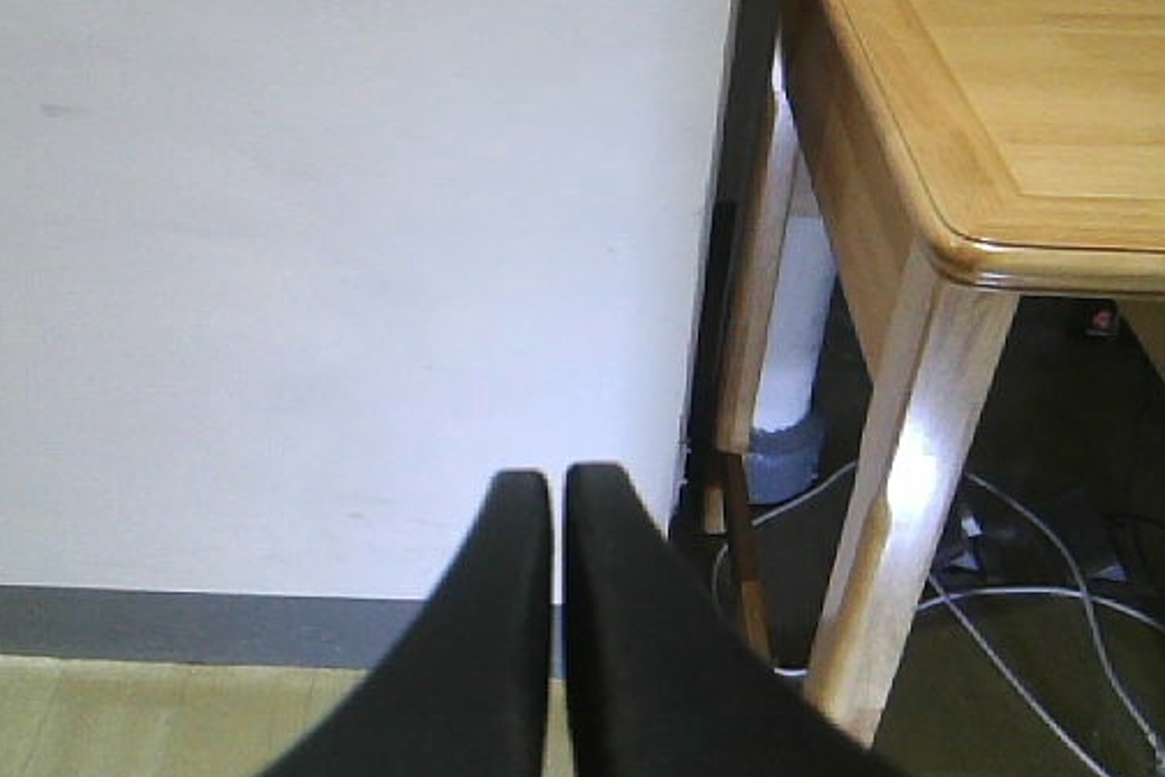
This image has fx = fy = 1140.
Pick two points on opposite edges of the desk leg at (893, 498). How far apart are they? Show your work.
Physical size ≈ 4.9 cm
Opposite edges: (855, 486), (943, 514)
Apparent size = √((943 - 855)² + (514 - 486)²) = 92 px
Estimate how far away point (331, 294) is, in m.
0.880
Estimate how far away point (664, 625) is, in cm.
8.6
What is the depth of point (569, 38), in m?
0.750
